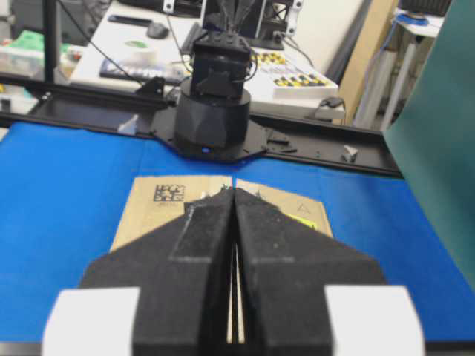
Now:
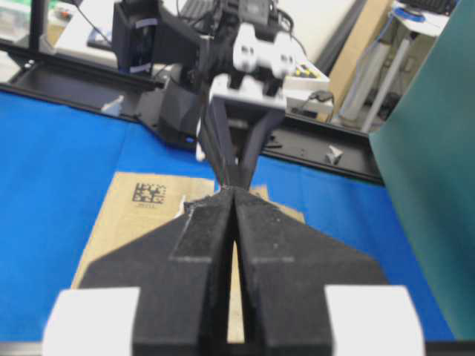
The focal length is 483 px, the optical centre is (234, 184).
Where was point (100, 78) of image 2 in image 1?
[114, 103]
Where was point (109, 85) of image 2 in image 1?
[123, 108]
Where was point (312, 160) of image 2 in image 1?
[329, 160]
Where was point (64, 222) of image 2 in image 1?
[89, 234]
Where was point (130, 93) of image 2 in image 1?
[144, 114]
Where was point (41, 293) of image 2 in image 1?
hidden
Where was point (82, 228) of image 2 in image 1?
[107, 239]
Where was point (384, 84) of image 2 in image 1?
[395, 92]
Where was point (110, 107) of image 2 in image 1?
[126, 126]
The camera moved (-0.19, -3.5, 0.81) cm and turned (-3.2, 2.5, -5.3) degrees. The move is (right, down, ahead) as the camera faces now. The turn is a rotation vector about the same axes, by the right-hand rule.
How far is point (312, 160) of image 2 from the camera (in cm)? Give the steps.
Match in image 1: (329, 160)
Lens distortion: small
With the camera's turn undone = (329, 160) rotated by (3.2, -2.5, 5.3) degrees = (311, 141)
Shift in y = 141 - 160 = -19 px
Pixels from centre = 141 - 184 = -43 px
Depth = (focal length * move down - pixels from centre * move ahead) / shift = (483 * (-3.5) - (-43) * 0.81) / (-19) = (-1690.5 - (-34.83)) / (-19) = -1655.67 / (-19) = 87.1 cm
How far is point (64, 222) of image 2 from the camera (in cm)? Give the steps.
Match in image 1: (89, 234)
Lens distortion: small
With the camera's turn undone = (89, 234) rotated by (3.2, -2.5, 5.3) degrees = (63, 193)
Shift in y = 193 - 222 = -29 px
Pixels from centre = 193 - 184 = 9 px
Depth = (focal length * move down - pixels from centre * move ahead) / shift = (483 * (-3.5) - 9 * 0.81) / (-29) = (-1690.5 - 7.29) / (-29) = -1697.79 / (-29) = 58.5 cm
